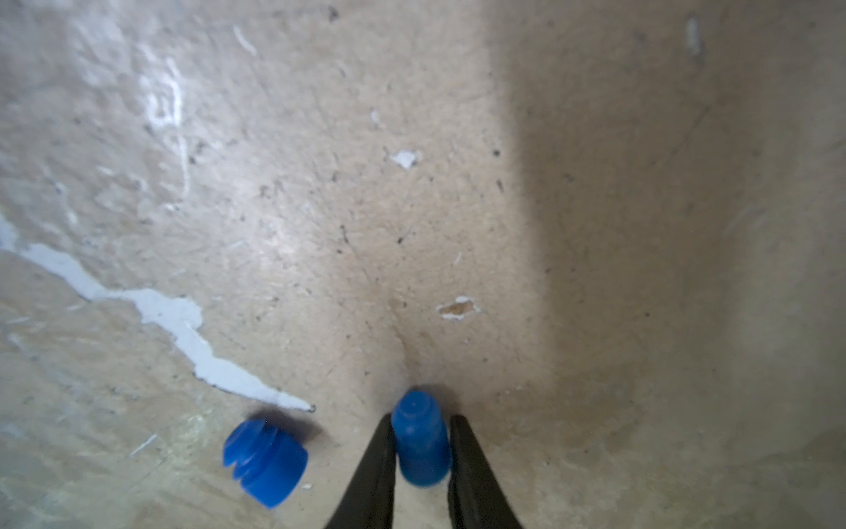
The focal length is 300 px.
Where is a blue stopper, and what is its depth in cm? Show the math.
Position in the image: (420, 439)
Opposite edges: (396, 444), (447, 432)
Size in pixels = sqrt((447 - 396)^2 + (444 - 432)^2) = 52 px
True size: about 1.5 cm
Depth = focal length * true size / size in pixels = 300 * 1.5 / 52 = 8.7 cm
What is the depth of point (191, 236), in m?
0.064
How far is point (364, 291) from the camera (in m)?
0.074
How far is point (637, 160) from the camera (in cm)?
6.6
